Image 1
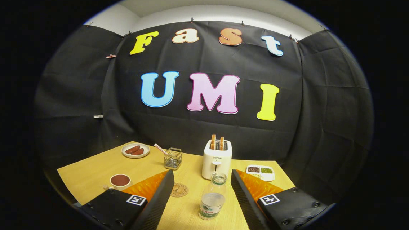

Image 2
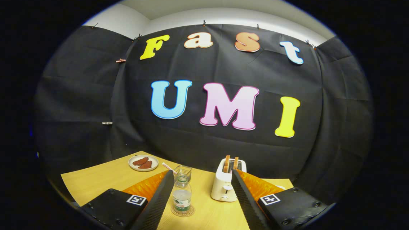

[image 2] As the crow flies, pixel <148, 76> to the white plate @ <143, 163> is seventy-seven centimetres.
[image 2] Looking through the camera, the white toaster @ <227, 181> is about thirty-five centimetres away.
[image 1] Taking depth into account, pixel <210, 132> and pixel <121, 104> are eighty-six centimetres apart.
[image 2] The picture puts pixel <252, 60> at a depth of sixty-eight centimetres.
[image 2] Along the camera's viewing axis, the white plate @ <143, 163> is sixty-one centimetres out.
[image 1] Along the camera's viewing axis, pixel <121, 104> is eighty-nine centimetres out.
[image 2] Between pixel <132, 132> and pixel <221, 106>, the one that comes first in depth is pixel <221, 106>.
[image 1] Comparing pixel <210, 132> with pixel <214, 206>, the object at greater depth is pixel <210, 132>.
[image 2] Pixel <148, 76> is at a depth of eighty-seven centimetres.
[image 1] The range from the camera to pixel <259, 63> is seventy-five centimetres.
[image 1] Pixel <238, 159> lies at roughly seventy-eight centimetres from the camera.
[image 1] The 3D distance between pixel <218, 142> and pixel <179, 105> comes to forty centimetres.
